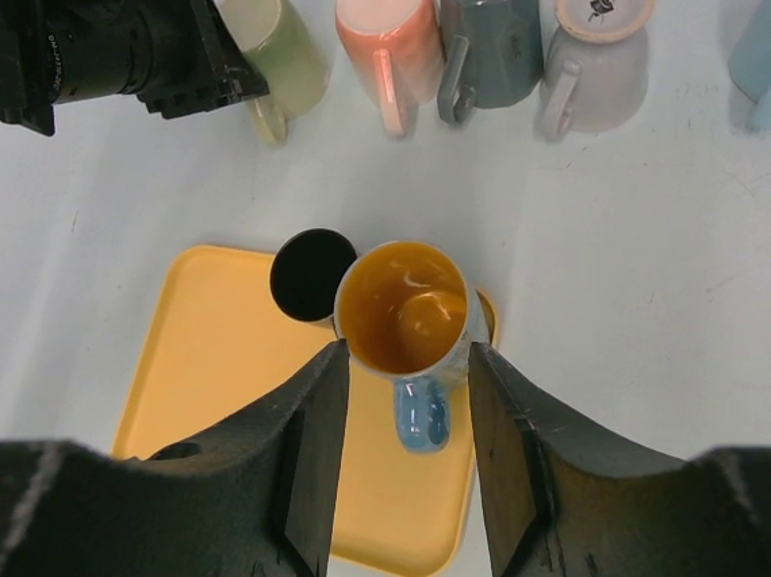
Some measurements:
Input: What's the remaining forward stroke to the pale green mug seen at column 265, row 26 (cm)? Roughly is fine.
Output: 36 centimeters.
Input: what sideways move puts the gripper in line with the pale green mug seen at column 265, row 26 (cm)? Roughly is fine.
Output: Left 12 centimeters.
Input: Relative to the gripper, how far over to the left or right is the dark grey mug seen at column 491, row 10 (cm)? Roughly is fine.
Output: Right 6 centimeters.
